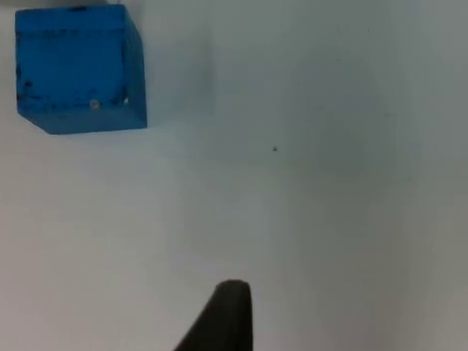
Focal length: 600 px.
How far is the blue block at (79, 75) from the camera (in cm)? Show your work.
True span ≈ 6.3 cm
Endpoints: (76, 7), (83, 132)
Apparent span = √((83 − 76)² + (132 − 7)²) = 125 px
Distance = focal length × true span / apparent span = 600 × 6.3 / 125 = 30.2 cm
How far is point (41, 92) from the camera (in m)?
0.277
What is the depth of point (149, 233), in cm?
31.6
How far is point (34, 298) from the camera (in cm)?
30.8
